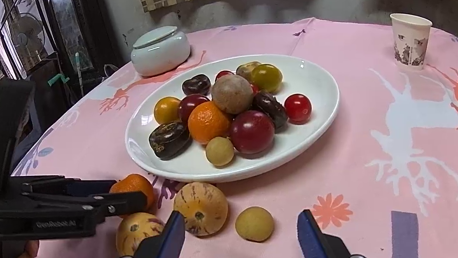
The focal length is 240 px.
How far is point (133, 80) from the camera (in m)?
0.49
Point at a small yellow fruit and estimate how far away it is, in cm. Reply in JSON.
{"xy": [254, 223], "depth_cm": 16.4}
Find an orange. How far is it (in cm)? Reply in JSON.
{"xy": [133, 186], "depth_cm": 19.1}
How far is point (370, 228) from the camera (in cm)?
15.5
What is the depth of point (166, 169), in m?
0.23
